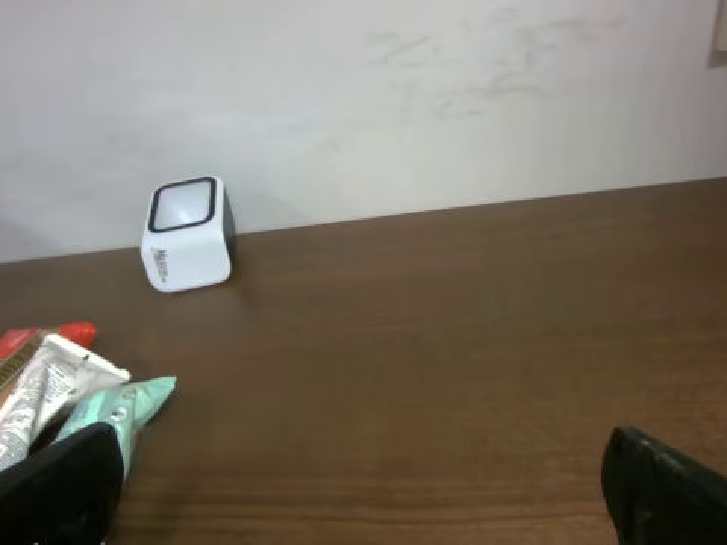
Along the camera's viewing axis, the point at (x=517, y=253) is 50 cm out.
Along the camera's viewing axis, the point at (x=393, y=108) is 57 cm out.
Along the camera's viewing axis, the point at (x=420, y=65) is 55 cm out.
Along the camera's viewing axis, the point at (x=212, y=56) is 56 cm out.
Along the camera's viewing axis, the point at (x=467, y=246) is 53 cm out.
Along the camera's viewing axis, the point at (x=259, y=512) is 29 cm out.
